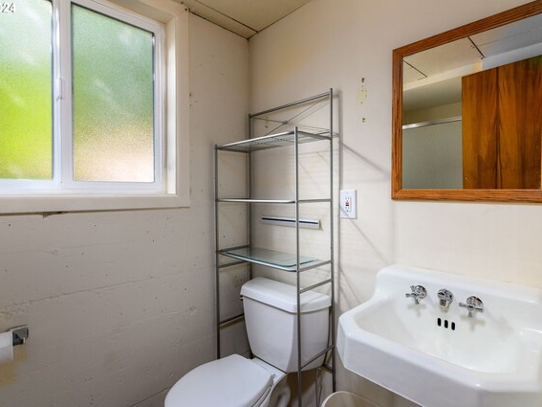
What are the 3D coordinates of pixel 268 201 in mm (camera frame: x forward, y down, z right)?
(1393, -9, -12)

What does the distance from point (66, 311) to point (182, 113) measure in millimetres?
1044

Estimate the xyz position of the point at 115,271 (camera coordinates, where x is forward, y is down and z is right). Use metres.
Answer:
(1.37, 0.31, -0.71)

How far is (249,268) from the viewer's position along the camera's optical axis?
6.15 feet

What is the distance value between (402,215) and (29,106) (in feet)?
5.31

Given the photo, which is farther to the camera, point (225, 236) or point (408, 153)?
point (225, 236)

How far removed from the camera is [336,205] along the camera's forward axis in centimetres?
145

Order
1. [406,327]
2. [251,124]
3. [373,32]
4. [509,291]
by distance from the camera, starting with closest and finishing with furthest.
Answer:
[509,291] → [406,327] → [373,32] → [251,124]

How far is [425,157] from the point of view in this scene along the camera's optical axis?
115cm

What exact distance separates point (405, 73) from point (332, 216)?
27.6 inches

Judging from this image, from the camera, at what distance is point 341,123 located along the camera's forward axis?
142 centimetres

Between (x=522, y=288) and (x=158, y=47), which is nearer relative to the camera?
(x=522, y=288)

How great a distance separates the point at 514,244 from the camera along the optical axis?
960 millimetres

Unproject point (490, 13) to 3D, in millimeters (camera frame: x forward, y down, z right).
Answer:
(990, -647, 752)

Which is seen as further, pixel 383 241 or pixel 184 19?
pixel 184 19

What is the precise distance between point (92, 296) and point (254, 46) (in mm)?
1634

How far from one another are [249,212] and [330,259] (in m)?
0.64

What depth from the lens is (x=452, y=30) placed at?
1070 millimetres

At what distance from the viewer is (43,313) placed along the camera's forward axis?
47.0 inches

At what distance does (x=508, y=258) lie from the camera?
98 centimetres

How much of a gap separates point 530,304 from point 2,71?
6.69 feet

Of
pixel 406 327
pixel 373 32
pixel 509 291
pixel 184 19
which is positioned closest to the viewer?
pixel 509 291

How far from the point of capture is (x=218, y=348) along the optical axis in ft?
5.60
